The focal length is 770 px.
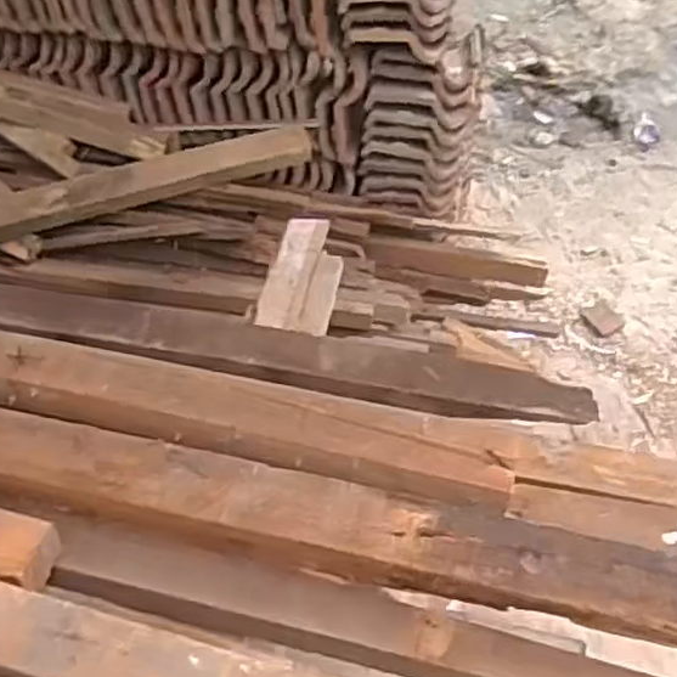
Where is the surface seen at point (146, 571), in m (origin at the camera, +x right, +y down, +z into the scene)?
(-0.158, 0.192, 0.633)

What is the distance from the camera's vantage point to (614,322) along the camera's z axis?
2054 millimetres

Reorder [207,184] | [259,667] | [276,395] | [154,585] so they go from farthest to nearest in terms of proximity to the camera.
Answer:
1. [207,184]
2. [276,395]
3. [154,585]
4. [259,667]

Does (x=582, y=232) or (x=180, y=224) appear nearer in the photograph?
(x=180, y=224)

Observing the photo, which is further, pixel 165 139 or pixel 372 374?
pixel 165 139

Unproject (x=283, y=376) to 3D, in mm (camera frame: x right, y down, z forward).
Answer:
(-55, 38, 769)

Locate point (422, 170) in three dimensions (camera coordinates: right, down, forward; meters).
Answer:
(0.187, -0.375, 1.721)

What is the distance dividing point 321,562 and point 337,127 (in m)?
1.242

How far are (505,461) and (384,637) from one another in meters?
0.180

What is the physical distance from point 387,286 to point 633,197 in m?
1.261

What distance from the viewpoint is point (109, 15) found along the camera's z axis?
5.140 feet

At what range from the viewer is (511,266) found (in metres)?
1.747

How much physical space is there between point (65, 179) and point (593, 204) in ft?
5.446

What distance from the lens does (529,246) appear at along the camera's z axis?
231.1 centimetres

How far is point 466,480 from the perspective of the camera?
650 millimetres

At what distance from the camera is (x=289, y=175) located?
1.754 m

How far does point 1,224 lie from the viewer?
1564 mm

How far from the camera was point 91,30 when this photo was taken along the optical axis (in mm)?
1594

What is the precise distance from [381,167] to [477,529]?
4.054ft

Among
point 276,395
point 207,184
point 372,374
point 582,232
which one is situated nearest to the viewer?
point 276,395

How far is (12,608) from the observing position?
1.783ft

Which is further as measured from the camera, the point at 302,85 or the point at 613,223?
the point at 613,223

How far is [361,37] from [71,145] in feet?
2.075
